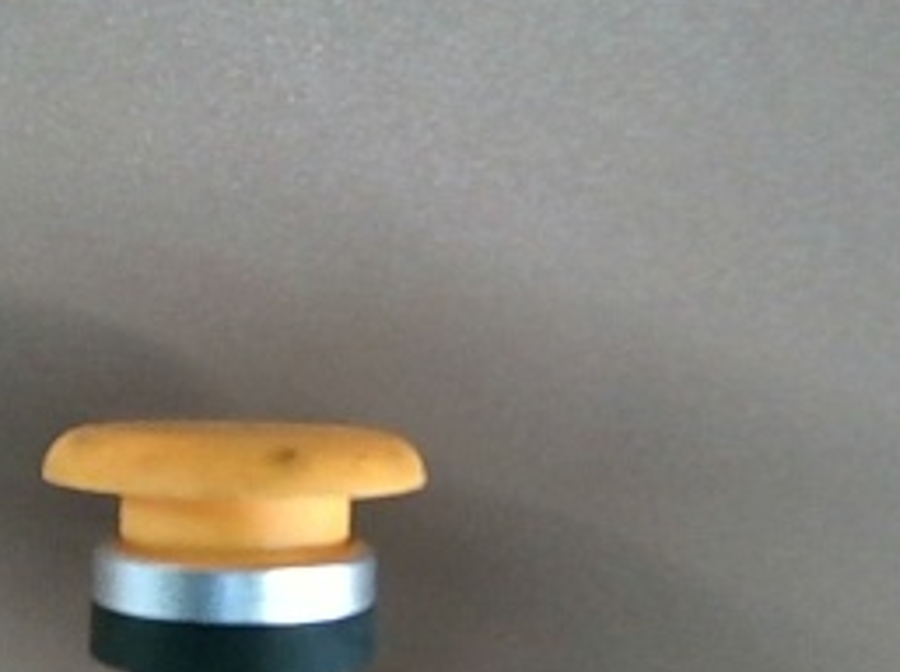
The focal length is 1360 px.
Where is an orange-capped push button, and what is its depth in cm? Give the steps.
Location: (225, 495)
Edges: (232, 421), (232, 565)
Span in the image = 565 - 421 = 144 px
True span ~ 1.4 cm
Depth = focal length * true span / span in the image = 1360 * 1.4 / 144 = 13.2 cm
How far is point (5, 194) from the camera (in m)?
0.17
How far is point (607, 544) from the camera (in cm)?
17.4
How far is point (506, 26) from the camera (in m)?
0.16
